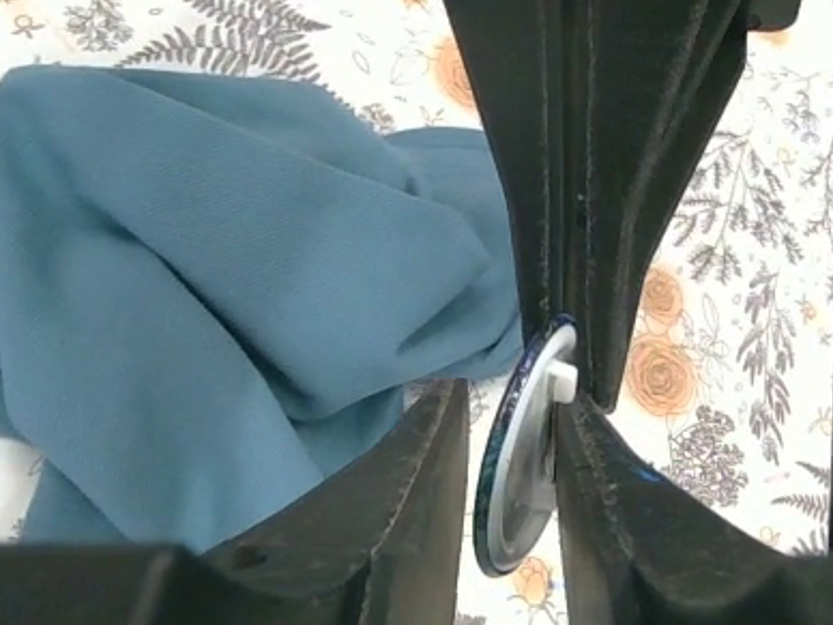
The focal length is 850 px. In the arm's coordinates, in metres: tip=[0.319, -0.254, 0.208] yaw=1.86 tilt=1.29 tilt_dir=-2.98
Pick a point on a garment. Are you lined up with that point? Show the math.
Garment: at (200, 297)
Spot straight below the gripper: (302, 523)
Gap right in the image: about -0.049 m
Gap up in the image: about 0.065 m
Image right, in the arm's axes = (cos(yaw), sin(yaw)) = (cos(1.86), sin(1.86)) = (-0.285, 0.958)
Image up, in the arm's axes = (-sin(yaw), cos(yaw)) = (-0.958, -0.285)
Move = gap right * image right + gap up * image up = -0.049 * (-0.285, 0.958) + 0.065 * (-0.958, -0.285) = (-0.048, -0.065) m
Goal = tip + move = (0.319, -0.254) + (-0.048, -0.065) = (0.271, -0.319) m
Length of the move = sqrt((-0.048)^2 + (-0.065)^2) = 0.081 m
Lined up (within 0.02 m)? 0.081 >= 0.02, so no
